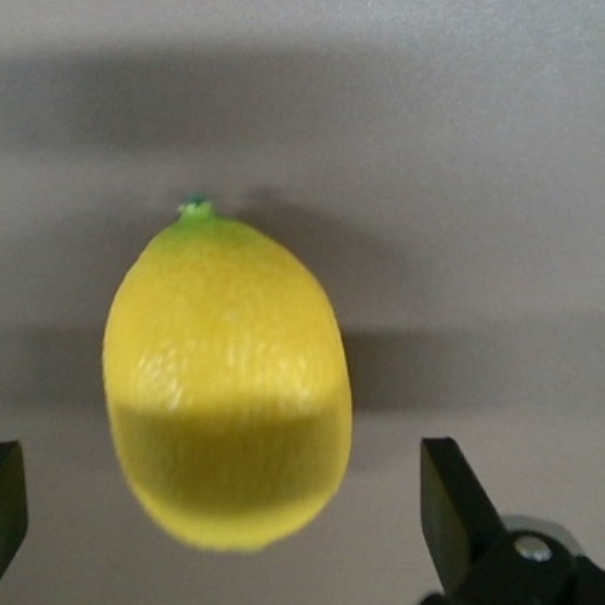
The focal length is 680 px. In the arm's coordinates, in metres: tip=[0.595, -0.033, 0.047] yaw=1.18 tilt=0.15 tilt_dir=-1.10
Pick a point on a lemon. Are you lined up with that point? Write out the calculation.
Lemon: pixel (228, 378)
Going straight down, the gripper lands at: (224, 449)
Error right in the picture ≈ 0.003 m
Error up in the picture ≈ 0.022 m
Picture right, in the arm's axes = (cos(yaw), sin(yaw)) = (cos(1.18), sin(1.18)) = (0.381, 0.925)
Picture up, in the arm's axes = (-sin(yaw), cos(yaw)) = (-0.925, 0.381)
Move = error right × picture right + error up × picture up = 0.003 × (0.381, 0.925) + 0.022 × (-0.925, 0.381) = (-0.019, 0.011) m
Target = tip + move = (0.595, -0.033) + (-0.019, 0.011) = (0.576, -0.022) m
Length of the move = √((-0.019)² + 0.011²) = 0.022 m
Lined up (within 0.02 m)? 0.022 ≥ 0.02, so no
